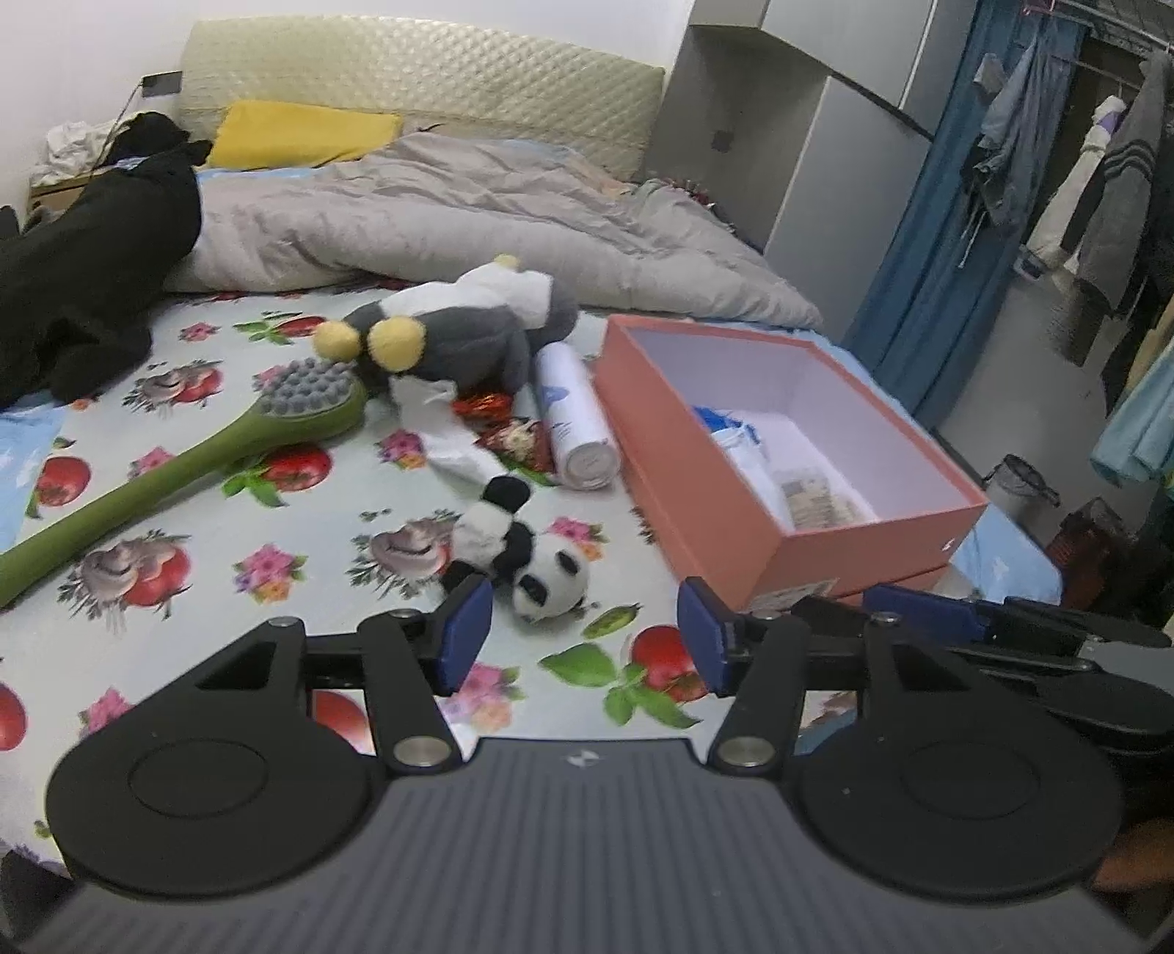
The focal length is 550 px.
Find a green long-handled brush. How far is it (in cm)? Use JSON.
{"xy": [184, 470], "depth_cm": 36.8}
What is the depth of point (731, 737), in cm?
6.3
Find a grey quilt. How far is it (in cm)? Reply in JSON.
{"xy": [455, 213], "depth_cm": 78.3}
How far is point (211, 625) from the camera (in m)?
0.30
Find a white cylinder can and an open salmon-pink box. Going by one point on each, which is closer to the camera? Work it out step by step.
White cylinder can: at (573, 414), depth ≈ 52.3 cm
Open salmon-pink box: at (788, 441), depth ≈ 68.7 cm
Comparison: 52.3 < 68.7
Closer: white cylinder can
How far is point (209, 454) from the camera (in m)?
0.39
